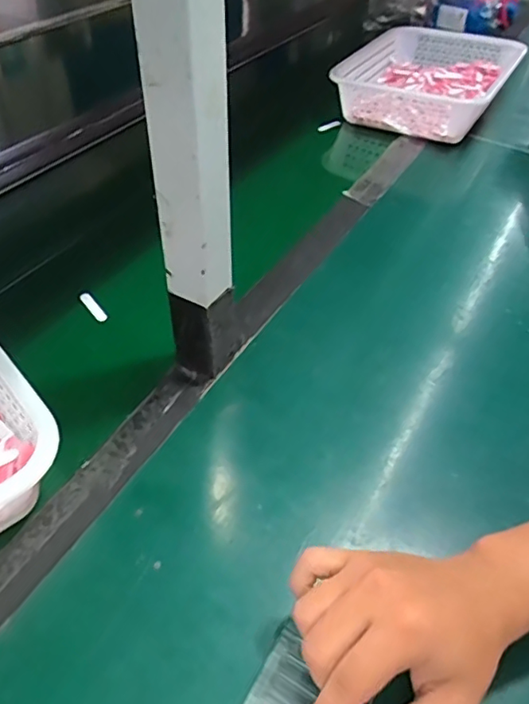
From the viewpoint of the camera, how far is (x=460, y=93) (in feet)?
3.416

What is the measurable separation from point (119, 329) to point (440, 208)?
0.474m

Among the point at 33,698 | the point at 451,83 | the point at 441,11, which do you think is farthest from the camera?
the point at 441,11

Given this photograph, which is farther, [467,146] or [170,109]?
[467,146]

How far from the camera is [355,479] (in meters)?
0.465

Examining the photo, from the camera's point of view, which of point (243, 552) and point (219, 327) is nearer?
point (243, 552)

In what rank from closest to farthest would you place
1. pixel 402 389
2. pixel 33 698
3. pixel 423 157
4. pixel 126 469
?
1. pixel 33 698
2. pixel 126 469
3. pixel 402 389
4. pixel 423 157

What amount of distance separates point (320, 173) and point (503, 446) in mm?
680

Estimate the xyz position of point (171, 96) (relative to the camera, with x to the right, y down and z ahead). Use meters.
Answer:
(-0.059, -0.162, 0.349)

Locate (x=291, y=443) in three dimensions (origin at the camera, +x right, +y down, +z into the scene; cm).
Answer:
(2.4, 8.0, 48.4)

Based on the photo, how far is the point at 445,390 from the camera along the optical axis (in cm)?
54.1

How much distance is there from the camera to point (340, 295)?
628mm

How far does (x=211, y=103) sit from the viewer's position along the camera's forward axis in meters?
0.363

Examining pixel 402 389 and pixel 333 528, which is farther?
pixel 402 389

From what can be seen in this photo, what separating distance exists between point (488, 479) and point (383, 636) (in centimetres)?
23.1

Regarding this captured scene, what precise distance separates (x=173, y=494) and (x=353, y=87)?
2.511 ft

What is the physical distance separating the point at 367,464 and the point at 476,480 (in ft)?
0.308

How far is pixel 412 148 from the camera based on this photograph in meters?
0.947

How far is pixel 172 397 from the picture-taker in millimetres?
517

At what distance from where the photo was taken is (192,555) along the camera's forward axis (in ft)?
1.356

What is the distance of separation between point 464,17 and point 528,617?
138.3 cm

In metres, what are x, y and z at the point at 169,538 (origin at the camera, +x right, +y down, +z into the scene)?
(-0.072, 0.140, 0.422)

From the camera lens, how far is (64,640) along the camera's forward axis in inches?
14.64
